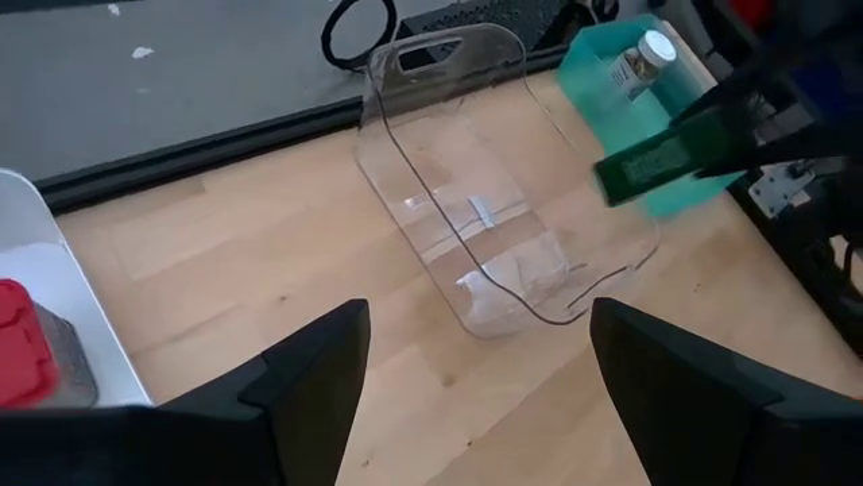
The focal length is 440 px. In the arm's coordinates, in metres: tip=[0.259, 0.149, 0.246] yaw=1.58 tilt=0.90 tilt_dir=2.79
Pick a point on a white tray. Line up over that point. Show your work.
White tray: pixel (37, 258)
Spot straight below the gripper: (311, 421)
Offset right in the image ≈ -0.194 m
Offset up in the image ≈ 0.094 m
Image right, in the arm's axes = (cos(yaw), sin(yaw)) = (cos(1.58), sin(1.58)) = (-0.009, 1.000)
Image up, in the arm's axes = (-sin(yaw), cos(yaw)) = (-1.000, -0.009)
Move = offset right · image right + offset up · image up = -0.194 · (-0.009, 1.000) + 0.094 · (-1.000, -0.009) = (-0.092, -0.195) m
New position = tip + move = (0.259, 0.149) + (-0.092, -0.195) = (0.167, -0.046) m
Distance to move = √((-0.092)² + (-0.195)²) = 0.216 m
Lined up to begin with (within 0.02 m)? 0.216 ≥ 0.02, so no
